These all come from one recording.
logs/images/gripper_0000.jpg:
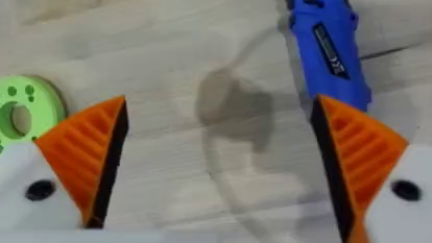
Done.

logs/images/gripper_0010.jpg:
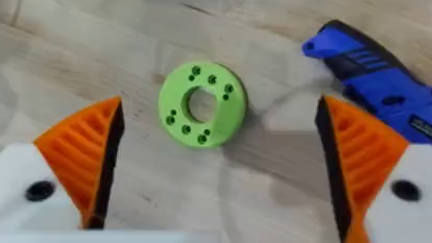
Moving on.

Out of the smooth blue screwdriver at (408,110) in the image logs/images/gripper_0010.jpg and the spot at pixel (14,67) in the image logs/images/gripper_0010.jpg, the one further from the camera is the spot at pixel (14,67) in the image logs/images/gripper_0010.jpg.
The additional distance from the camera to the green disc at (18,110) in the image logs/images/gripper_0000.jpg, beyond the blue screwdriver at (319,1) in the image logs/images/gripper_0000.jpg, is 9.2 cm.
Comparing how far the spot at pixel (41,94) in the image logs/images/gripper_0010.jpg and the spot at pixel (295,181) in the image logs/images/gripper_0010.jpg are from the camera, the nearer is the spot at pixel (295,181) in the image logs/images/gripper_0010.jpg.
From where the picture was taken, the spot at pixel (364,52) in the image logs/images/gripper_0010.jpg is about 33.1 cm away.
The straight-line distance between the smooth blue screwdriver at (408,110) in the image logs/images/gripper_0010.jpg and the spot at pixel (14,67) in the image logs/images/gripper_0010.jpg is 42.5 cm.
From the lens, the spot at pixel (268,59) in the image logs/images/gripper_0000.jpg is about 35.3 cm away.
